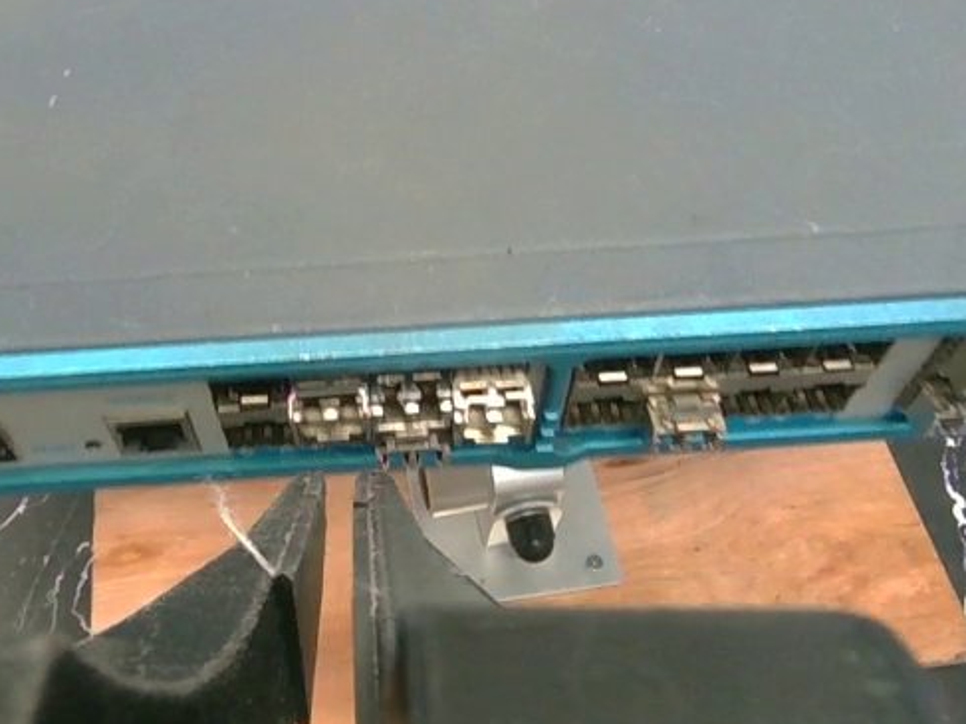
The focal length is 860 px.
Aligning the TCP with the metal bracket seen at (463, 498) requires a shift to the right.
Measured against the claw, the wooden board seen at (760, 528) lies right.
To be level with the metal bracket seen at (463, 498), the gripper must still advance 13.4 cm.
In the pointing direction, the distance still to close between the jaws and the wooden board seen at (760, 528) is 15.1 cm.
